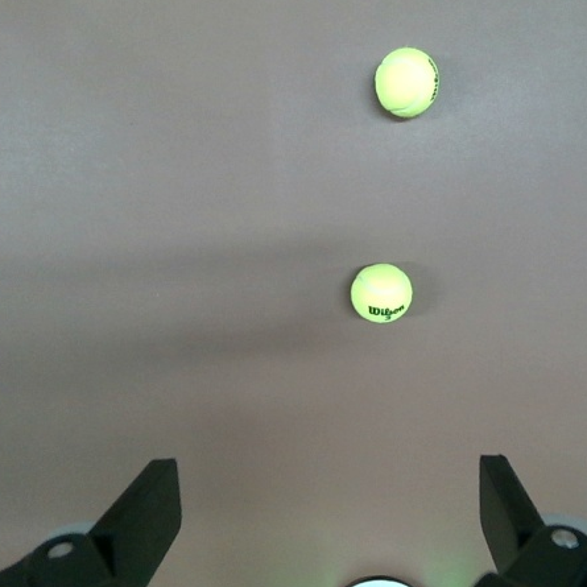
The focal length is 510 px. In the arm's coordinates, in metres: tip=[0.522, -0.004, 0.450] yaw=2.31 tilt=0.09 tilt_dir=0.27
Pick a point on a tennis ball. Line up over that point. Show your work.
Tennis ball: at (405, 75)
Spot straight below the gripper: (366, 253)
Offset right in the image ~ 0.044 m
Offset up in the image ~ 0.188 m
Image right, in the arm's axes = (cos(yaw), sin(yaw)) = (cos(2.31), sin(2.31)) = (-0.674, 0.739)
Image up, in the arm's axes = (-sin(yaw), cos(yaw)) = (-0.739, -0.674)
Move = offset right * image right + offset up * image up = 0.044 * (-0.674, 0.739) + 0.188 * (-0.739, -0.674) = (-0.169, -0.094) m
New position = tip + move = (0.522, -0.004) + (-0.169, -0.094) = (0.353, -0.098) m
Length of the move = sqrt((-0.169)**2 + (-0.094)**2) = 0.193 m
Lined up to begin with (within 0.02 m)? 0.193 >= 0.02, so no
